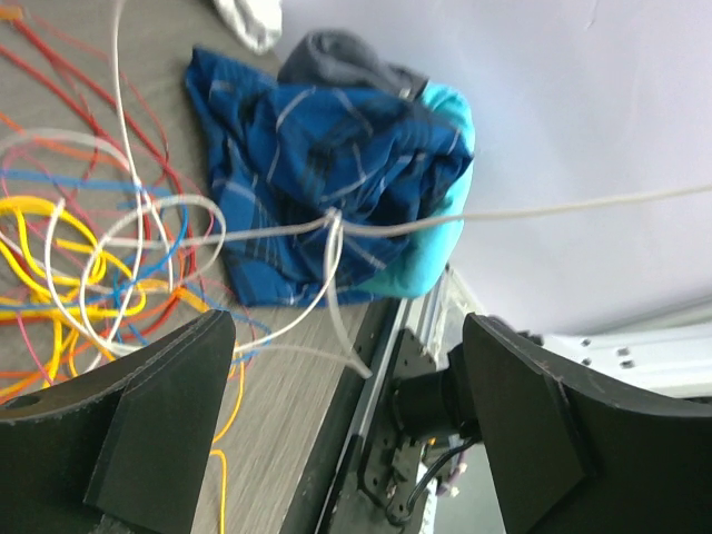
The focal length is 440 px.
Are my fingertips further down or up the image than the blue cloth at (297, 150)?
Down.
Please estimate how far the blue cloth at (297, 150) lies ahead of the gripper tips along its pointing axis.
22.9 cm forward.
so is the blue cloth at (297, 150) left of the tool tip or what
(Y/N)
Y
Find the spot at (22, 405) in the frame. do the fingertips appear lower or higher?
Higher.
